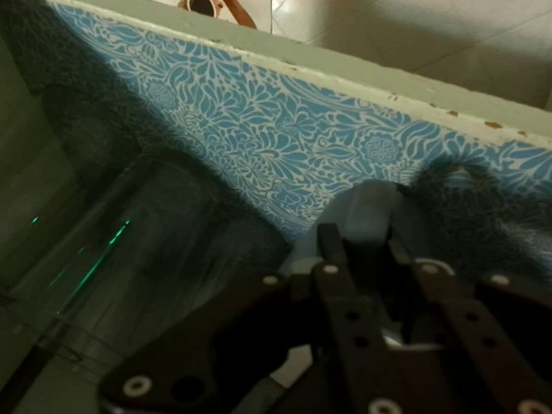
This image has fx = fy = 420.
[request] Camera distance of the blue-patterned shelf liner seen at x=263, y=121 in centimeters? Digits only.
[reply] 24.6
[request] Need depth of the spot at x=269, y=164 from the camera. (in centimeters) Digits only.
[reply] 27.3
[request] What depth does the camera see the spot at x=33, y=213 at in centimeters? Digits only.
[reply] 27.4
